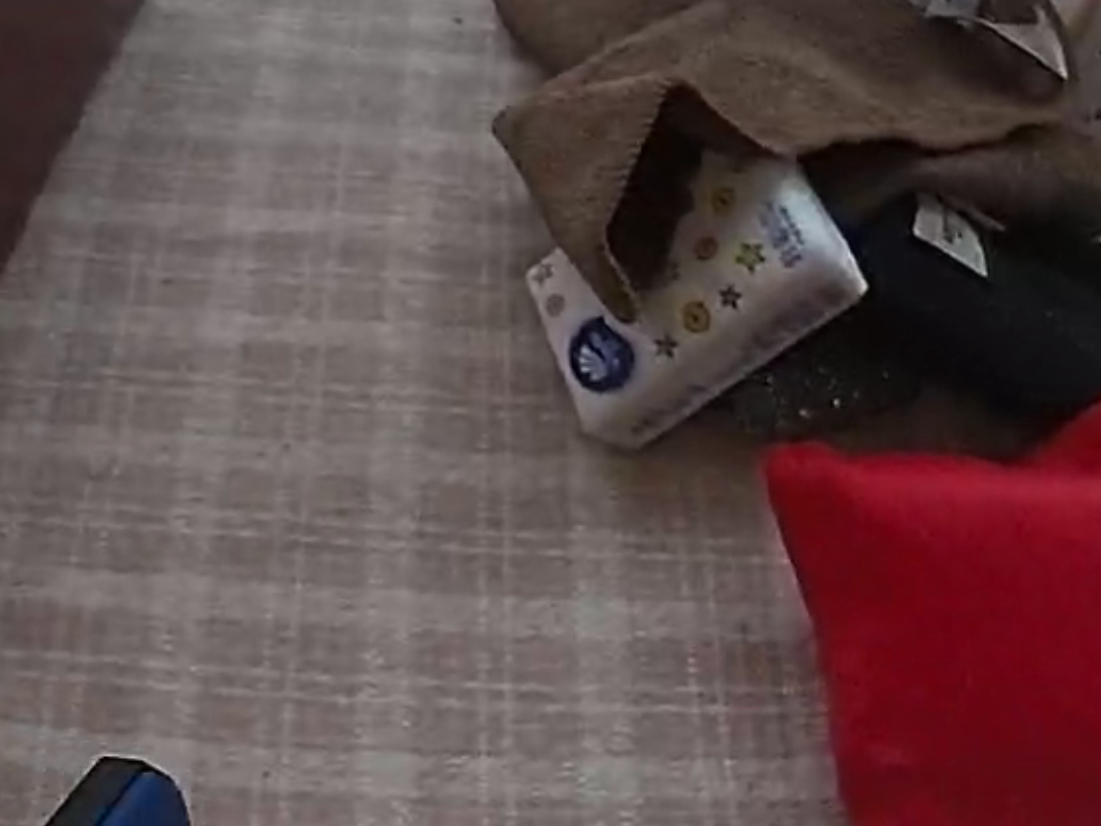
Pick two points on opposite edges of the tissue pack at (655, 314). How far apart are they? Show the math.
Physical size: about 7.6 cm
Edges: (560, 371), (828, 212)
Size in pixels = sqrt((828 - 560)^2 + (371 - 212)^2) = 312 px
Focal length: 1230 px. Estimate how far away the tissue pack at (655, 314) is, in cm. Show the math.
Depth = focal length * physical size / size in pixels = 1230 * 7.6 / 312 = 30.0 cm
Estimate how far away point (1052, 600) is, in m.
0.251
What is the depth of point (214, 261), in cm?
31.2
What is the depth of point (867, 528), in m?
0.256
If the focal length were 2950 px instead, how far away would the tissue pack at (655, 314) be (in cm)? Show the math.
Depth = focal length * physical size / size in pixels = 2950 * 7.6 / 312 = 71.9 cm
